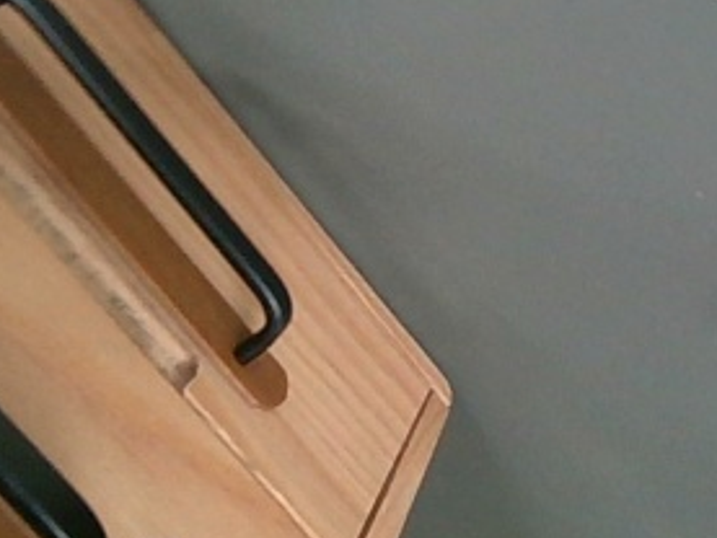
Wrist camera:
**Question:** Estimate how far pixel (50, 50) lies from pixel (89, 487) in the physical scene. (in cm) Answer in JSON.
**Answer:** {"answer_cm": 19.4}

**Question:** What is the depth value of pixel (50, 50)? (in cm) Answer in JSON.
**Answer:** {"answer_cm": 43.1}

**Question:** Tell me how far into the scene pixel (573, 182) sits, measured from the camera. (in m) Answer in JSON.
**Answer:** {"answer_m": 0.484}

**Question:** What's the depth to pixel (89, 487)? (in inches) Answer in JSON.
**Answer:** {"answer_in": 12.8}

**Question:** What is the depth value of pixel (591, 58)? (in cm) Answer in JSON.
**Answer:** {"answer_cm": 45.8}

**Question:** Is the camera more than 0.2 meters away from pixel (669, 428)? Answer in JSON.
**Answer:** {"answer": true}

